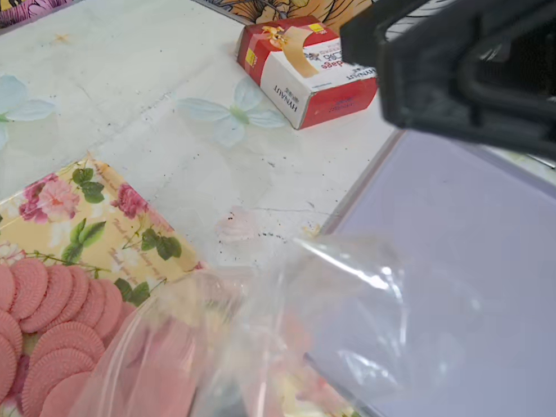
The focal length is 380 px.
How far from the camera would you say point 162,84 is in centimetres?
41.0

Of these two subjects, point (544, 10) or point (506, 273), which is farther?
point (506, 273)

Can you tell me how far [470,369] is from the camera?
0.958 ft

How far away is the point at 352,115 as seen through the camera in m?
0.451

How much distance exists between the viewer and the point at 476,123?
0.080 meters

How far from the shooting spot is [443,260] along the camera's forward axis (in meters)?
0.346

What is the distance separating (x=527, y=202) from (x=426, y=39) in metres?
0.407

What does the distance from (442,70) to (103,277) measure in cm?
24.9

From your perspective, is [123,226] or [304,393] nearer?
[304,393]

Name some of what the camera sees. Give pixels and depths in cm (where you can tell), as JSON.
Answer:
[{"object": "clear ziploc bag", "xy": [305, 308]}, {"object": "flowered tray", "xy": [54, 209], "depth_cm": 28.0}]

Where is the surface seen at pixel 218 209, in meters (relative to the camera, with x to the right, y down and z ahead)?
(-0.054, 0.000, 0.324)

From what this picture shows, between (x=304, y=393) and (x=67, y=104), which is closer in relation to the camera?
(x=304, y=393)

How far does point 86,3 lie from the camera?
0.479 m

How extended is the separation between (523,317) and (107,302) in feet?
1.027

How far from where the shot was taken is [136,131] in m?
0.357

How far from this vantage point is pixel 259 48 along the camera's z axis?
1.399ft

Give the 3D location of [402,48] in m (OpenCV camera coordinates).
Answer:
(0.023, -0.029, 0.077)

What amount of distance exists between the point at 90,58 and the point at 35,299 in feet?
0.979
